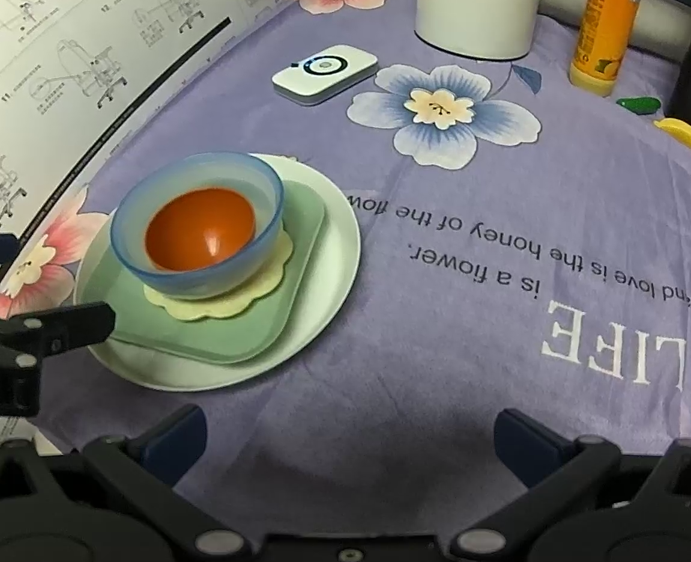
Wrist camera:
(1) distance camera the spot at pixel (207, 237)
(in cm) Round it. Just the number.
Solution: 25
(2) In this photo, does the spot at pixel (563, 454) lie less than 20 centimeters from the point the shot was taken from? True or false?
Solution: True
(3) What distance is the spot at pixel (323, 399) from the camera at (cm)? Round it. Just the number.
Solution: 23
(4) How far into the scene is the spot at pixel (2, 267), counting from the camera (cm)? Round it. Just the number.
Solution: 31
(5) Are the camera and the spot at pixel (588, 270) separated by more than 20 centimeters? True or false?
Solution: True
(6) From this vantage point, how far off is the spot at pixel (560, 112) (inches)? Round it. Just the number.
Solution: 15
